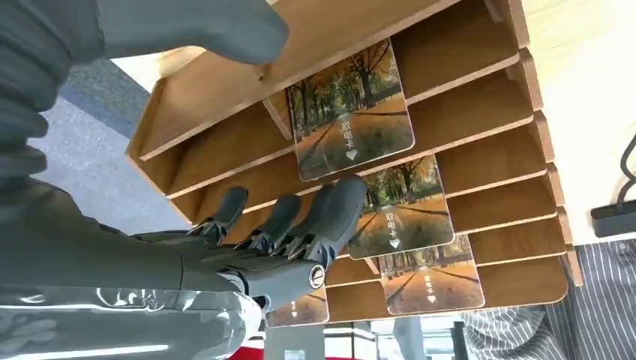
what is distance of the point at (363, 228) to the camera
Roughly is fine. 17 centimeters
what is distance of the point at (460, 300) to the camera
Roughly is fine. 18 centimeters
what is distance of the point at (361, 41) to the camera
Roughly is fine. 12 centimeters
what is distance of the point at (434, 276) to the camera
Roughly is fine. 19 centimeters
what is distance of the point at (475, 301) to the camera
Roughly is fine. 18 centimeters
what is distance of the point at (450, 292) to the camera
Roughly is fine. 18 centimeters
